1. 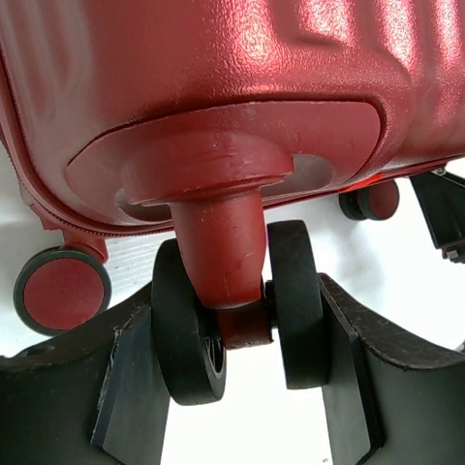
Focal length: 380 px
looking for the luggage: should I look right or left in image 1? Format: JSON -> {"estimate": "left"}
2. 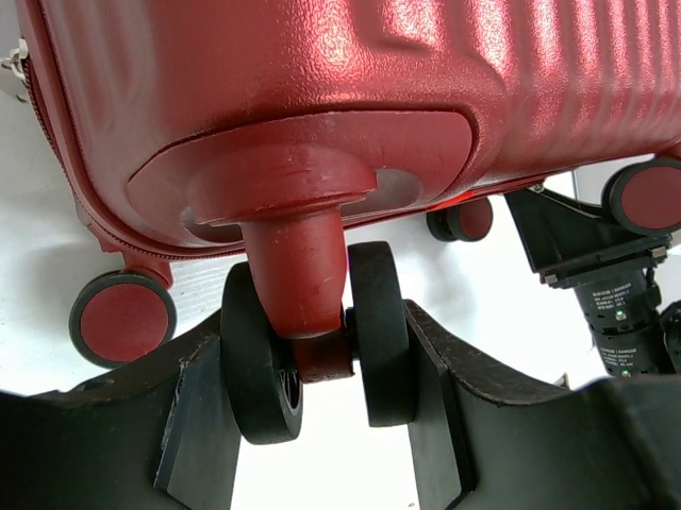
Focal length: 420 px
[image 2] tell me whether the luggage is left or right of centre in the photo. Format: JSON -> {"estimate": "left"}
